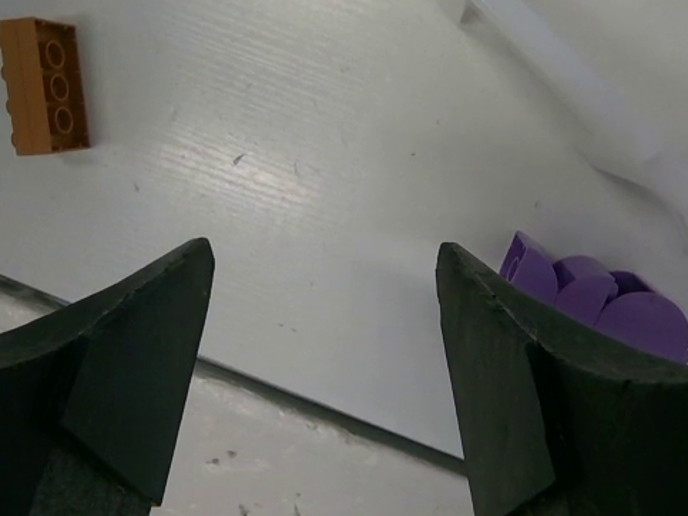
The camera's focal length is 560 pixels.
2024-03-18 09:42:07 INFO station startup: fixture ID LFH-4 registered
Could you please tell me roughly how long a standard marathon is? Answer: About 42 kilometres
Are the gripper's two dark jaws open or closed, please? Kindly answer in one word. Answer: Open
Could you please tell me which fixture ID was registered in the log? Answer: LFH-4
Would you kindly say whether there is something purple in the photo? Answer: Yes, there is a purple object on the right side.
Width of the orange brick at (44, 84) greater than 0.78 inches? Yes or no? Answer: yes
Compute the real length of the orange brick at (44, 84). Answer: 2.5 inches
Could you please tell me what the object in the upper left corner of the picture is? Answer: It is an orange-brown toy building brick.
